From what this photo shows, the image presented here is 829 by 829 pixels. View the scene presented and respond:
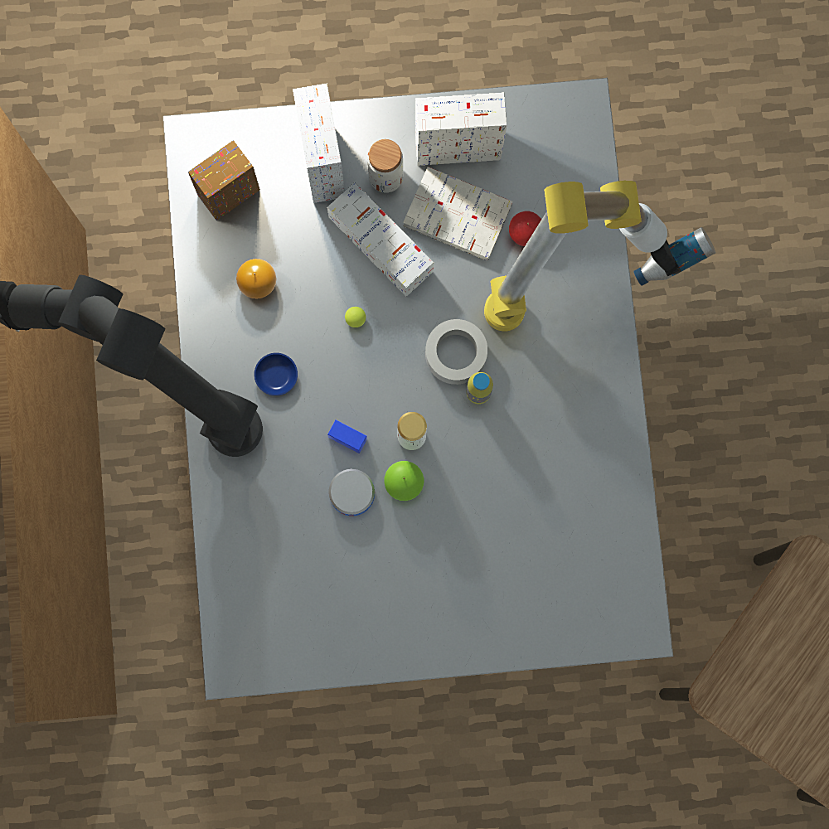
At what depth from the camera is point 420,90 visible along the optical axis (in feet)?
13.90

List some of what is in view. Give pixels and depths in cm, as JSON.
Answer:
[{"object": "box", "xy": [460, 128], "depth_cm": 317.7}, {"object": "jar", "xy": [385, 166], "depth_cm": 323.4}]

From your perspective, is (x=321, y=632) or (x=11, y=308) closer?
(x=11, y=308)

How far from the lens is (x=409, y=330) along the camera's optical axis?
3333 millimetres

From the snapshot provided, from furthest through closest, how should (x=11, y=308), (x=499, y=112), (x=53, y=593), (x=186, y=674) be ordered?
(x=186, y=674), (x=53, y=593), (x=499, y=112), (x=11, y=308)

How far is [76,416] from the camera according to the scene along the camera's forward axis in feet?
12.54

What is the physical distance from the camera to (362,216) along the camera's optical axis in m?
3.29

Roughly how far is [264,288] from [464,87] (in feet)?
3.85

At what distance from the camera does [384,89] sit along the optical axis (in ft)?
13.90

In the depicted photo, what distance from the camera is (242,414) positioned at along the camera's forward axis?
10.329ft

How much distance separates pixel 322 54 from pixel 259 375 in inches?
48.70

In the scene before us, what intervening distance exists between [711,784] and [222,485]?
143.5cm

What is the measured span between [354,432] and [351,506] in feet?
0.46

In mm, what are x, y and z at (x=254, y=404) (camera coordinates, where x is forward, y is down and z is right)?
(3165, -19, -287)

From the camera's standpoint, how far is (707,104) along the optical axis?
166.75 inches

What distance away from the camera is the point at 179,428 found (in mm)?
4106

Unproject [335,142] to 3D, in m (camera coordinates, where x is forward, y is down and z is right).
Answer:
(3.152, -0.488, -0.142)
